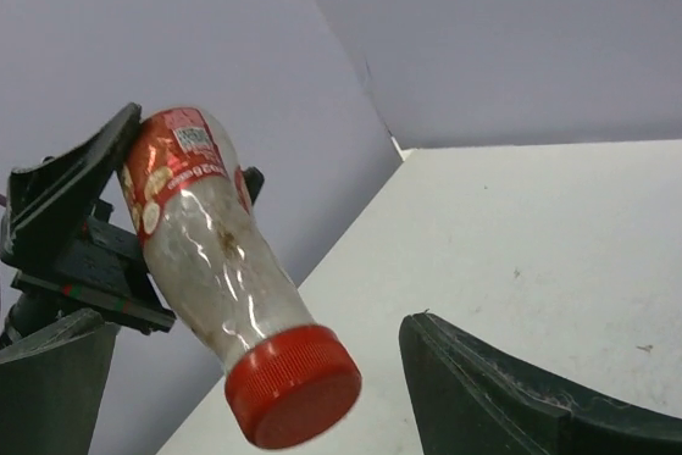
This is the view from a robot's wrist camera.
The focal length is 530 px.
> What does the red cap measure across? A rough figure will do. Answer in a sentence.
The red cap measures 38 mm across.
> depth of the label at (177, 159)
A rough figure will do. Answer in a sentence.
By my estimate, the label at (177, 159) is 204 mm from the camera.
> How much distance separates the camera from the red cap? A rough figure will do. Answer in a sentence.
From the viewpoint of this photo, the red cap is 150 mm away.
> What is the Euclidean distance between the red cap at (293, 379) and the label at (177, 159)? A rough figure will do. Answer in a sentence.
Taking depth into account, the red cap at (293, 379) and the label at (177, 159) are 100 mm apart.
